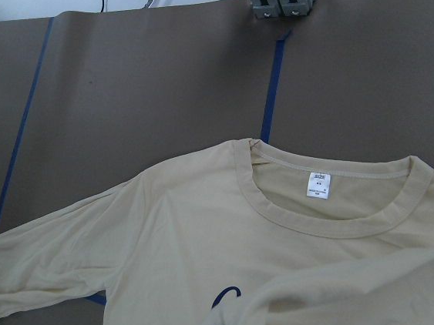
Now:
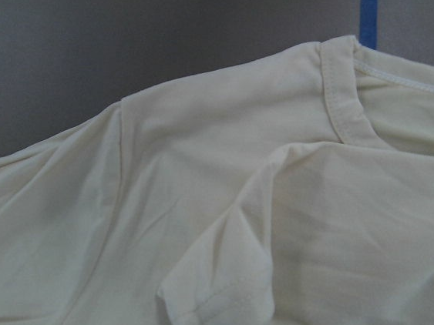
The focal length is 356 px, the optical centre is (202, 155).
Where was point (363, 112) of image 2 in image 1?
[254, 178]
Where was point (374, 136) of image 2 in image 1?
[257, 191]
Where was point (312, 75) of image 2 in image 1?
[232, 157]
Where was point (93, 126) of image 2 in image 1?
[133, 182]
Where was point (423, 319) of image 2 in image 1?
[264, 279]
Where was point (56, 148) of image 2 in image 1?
[118, 191]
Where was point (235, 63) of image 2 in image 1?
[198, 148]
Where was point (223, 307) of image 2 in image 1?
[180, 268]
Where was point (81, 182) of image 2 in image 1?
[129, 208]
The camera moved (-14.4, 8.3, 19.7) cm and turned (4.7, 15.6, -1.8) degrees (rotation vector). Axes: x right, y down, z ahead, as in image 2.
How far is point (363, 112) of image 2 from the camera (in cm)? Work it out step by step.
In image 1: (254, 178)
Lens distortion: small
With the camera's turn undone = (254, 178) rotated by (-4.7, -15.6, 1.8) degrees = (155, 208)
Shift in x = 155 − 363 = -208 px
Pixels from centre = 155 − 202 = -47 px
Depth = (focal length × move right − pixels from centre × move ahead) / shift = (356 × (-14.4) − (-47) × 19.7) / (-208) = (-5126.4 − (-925.9)) / (-208) = -4200.5 / (-208) = 20.2 cm
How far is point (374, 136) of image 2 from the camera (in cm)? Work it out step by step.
In image 1: (257, 191)
Lens distortion: small
With the camera's turn undone = (257, 191) rotated by (-4.7, -15.6, 1.8) degrees = (158, 221)
Shift in x = 158 − 374 = -216 px
Pixels from centre = 158 − 202 = -44 px
Depth = (focal length × move right − pixels from centre × move ahead) / shift = (356 × (-14.4) − (-44) × 19.7) / (-216) = (-5126.4 − (-866.8)) / (-216) = -4259.6 / (-216) = 19.7 cm
